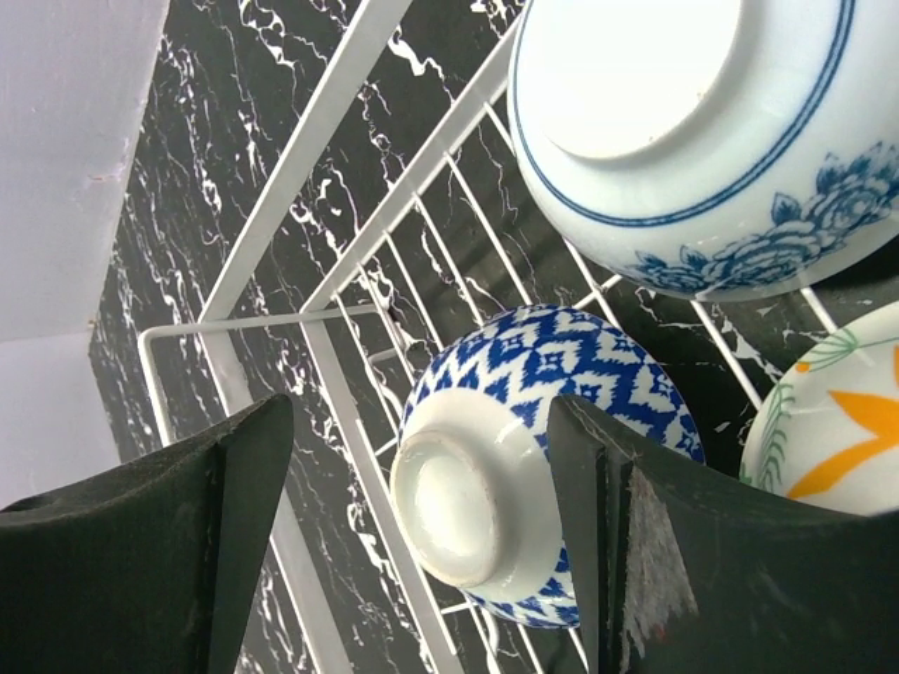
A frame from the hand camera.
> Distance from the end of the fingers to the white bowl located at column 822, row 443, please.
Looks like 9 centimetres.
